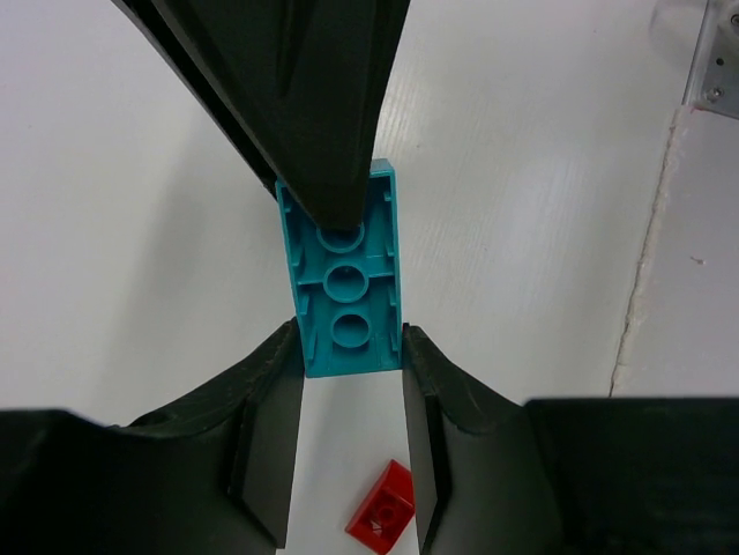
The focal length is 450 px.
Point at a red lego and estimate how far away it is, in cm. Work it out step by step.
Position in the image: (386, 511)
Edges: (368, 495), (407, 521)
Apparent span = √((407 − 368)² + (521 − 495)²) = 47 px
Actual span ≈ 3.4 cm
Distance = focal length × actual span ÷ apparent span = 450 × 3.4 ÷ 47 = 32.6 cm
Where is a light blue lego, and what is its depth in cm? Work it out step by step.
Position in the image: (344, 272)
Edges: (291, 278), (398, 262)
Apparent span = √((398 − 291)² + (278 − 262)²) = 108 px
Actual span ≈ 3.1 cm
Distance = focal length × actual span ÷ apparent span = 450 × 3.1 ÷ 108 = 12.9 cm
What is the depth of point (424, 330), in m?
0.351
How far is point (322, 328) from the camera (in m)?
0.141
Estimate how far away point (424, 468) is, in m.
0.089
